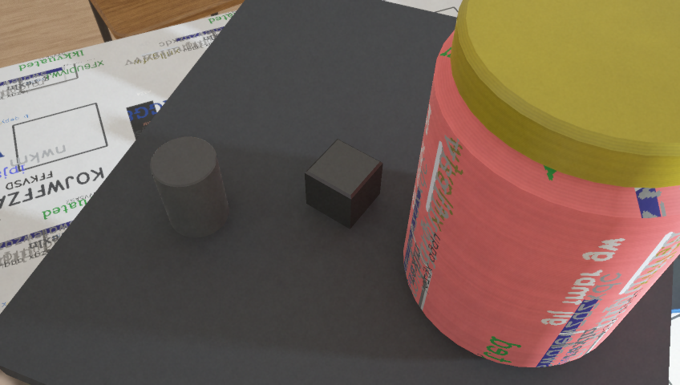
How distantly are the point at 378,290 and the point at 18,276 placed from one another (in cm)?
64.9

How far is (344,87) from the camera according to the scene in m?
0.31

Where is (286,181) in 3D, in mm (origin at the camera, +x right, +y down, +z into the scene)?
(-24, -5, 271)

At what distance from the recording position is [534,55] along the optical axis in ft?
0.47

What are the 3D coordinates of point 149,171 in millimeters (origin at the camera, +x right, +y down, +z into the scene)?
(-87, -10, 274)

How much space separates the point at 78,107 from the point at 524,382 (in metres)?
0.86

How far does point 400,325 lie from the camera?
22.9 centimetres

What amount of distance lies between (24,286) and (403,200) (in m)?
0.16

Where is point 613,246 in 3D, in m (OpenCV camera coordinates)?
(0.068, 0.013, 0.150)

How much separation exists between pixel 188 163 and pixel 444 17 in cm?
18.7

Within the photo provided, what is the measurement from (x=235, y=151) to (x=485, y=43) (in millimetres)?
160

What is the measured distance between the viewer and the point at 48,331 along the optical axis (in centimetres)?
22.6

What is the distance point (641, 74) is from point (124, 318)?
0.19m

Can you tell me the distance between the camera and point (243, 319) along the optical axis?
0.755ft

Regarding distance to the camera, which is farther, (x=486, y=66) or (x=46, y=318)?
(x=46, y=318)

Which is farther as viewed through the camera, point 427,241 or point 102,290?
point 102,290

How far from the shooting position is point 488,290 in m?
0.18

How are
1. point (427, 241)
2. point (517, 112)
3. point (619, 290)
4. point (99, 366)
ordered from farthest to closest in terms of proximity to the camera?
point (99, 366) → point (427, 241) → point (619, 290) → point (517, 112)

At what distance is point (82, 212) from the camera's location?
26.0 cm

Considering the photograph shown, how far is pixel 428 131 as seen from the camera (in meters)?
0.18

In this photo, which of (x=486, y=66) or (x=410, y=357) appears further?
(x=410, y=357)

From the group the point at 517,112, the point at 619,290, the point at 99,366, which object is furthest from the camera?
the point at 99,366

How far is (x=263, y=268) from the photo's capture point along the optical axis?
9.60 inches
